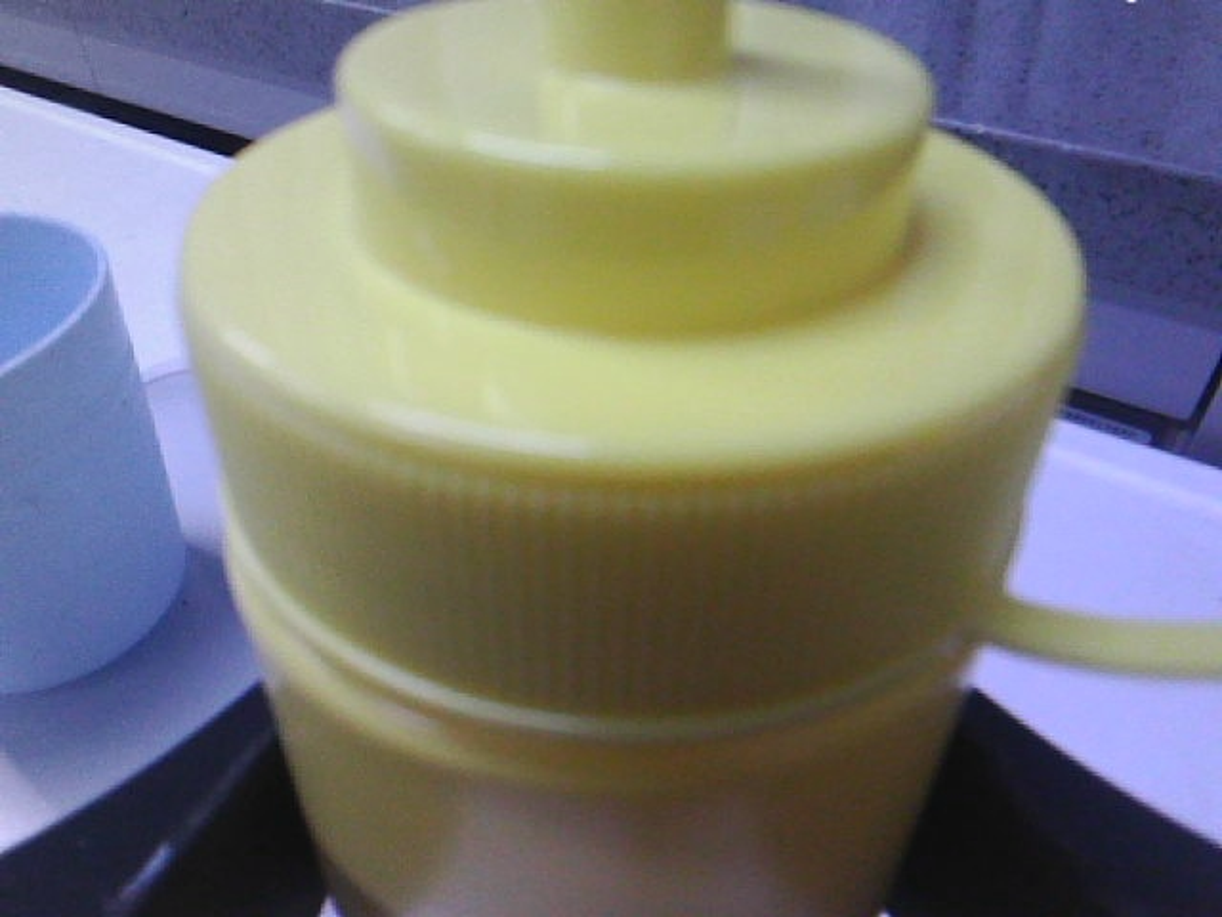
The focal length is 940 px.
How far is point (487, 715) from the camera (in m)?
0.058
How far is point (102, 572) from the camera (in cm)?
19.5
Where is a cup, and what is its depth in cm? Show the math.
Location: (90, 539)
Endpoints: (92, 239), (92, 669)
Span in the image = 669 − 239 = 430 px
Real span ≈ 9.2 cm
Depth = focal length × real span / span in the image = 940 × 9.2 / 430 = 20.1 cm
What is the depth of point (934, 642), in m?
0.068
